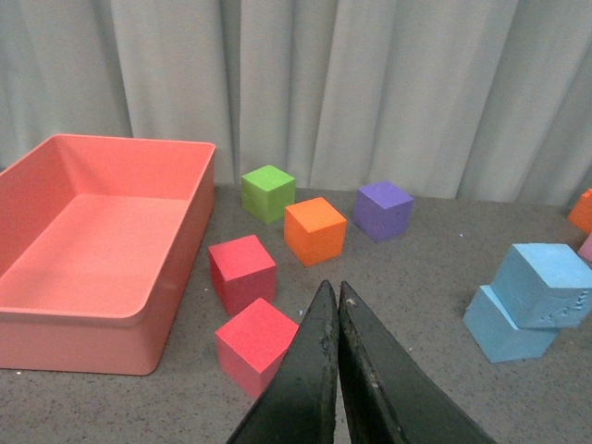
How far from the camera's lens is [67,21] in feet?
1.699

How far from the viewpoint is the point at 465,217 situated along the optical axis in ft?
2.066

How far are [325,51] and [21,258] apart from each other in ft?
1.678

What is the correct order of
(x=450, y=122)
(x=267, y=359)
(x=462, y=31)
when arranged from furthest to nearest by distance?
(x=450, y=122) → (x=462, y=31) → (x=267, y=359)

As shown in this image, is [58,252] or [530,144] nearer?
[58,252]

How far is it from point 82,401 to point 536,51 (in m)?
0.718

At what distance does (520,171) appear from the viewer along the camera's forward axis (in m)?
0.635

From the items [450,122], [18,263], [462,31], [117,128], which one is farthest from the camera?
[117,128]

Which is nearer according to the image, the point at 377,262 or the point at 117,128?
the point at 377,262

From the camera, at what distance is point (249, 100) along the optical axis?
0.569 meters

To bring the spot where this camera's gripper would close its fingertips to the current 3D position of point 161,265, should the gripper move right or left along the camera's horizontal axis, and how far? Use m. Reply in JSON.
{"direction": "left", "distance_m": 0.134}

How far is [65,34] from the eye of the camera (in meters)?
0.526

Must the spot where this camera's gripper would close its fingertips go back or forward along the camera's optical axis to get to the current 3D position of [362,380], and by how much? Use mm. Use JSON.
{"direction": "back", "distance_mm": 30}

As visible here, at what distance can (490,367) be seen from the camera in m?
0.391

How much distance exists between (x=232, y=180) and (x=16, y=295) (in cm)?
36.2

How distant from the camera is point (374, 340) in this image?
0.075 m

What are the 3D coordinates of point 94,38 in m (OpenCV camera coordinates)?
(-0.296, -0.279, 0.540)

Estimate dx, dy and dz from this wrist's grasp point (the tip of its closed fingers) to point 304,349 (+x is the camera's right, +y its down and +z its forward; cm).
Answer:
(-0.8, 0.5, -3.0)

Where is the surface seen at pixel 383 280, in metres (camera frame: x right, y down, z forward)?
(0.117, 0.071, 0.490)

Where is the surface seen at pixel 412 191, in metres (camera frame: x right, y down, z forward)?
(0.211, -0.066, 0.667)

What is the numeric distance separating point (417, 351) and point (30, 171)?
54.0 centimetres

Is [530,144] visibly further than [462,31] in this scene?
Yes

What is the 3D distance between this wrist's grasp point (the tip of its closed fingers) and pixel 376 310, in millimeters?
365

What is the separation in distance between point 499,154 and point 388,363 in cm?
67.1

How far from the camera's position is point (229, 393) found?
1.142ft

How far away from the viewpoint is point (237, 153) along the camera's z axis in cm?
65.6

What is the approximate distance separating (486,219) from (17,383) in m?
0.673
